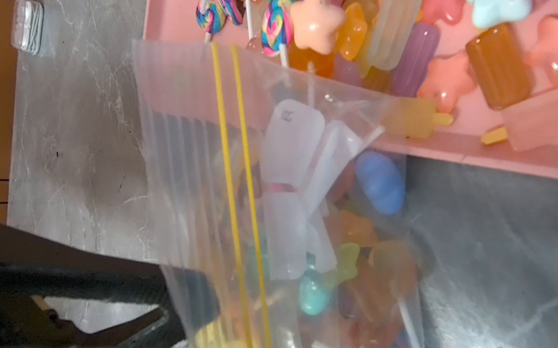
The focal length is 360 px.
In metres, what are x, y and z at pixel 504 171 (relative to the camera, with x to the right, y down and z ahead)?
(0.083, -0.001, 0.127)

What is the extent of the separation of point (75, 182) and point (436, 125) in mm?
381

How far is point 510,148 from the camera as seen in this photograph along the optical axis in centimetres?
12.1

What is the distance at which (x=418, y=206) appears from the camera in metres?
0.148

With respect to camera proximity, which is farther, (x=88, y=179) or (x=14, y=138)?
(x=14, y=138)

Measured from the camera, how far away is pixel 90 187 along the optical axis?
1.238ft

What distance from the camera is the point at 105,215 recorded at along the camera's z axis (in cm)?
35.2

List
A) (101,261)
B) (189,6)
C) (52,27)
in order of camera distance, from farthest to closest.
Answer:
(52,27), (189,6), (101,261)

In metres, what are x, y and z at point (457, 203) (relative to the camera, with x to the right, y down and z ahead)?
(0.071, 0.011, 0.138)

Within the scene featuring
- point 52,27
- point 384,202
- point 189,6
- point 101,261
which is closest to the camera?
point 101,261

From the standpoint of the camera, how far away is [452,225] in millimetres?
138

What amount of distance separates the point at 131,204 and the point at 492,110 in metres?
0.281

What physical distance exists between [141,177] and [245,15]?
6.13 inches

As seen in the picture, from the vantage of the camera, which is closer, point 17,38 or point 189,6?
point 189,6

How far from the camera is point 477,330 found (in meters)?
0.130

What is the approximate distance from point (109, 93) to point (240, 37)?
18.2cm

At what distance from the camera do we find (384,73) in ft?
0.500

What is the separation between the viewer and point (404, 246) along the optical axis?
0.146 meters

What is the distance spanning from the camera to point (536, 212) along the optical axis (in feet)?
0.391

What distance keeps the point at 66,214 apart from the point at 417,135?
0.401 m

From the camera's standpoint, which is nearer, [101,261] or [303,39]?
[101,261]

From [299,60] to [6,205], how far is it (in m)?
0.645

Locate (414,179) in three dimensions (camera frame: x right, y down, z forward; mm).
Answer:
(58, 2, 150)
